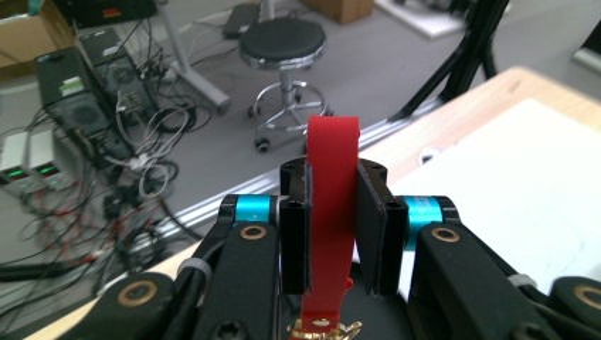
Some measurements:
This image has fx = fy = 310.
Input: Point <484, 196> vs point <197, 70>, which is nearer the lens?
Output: For point <484, 196> versus point <197, 70>, closer to the camera is point <484, 196>.
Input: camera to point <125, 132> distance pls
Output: The distance between the lens and point <125, 132> is 135.0cm.
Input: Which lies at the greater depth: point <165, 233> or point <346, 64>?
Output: In this photo, of point <165, 233> and point <346, 64>, the more distant one is point <346, 64>.
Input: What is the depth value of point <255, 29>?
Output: The distance from the camera to point <255, 29> is 116.1cm.
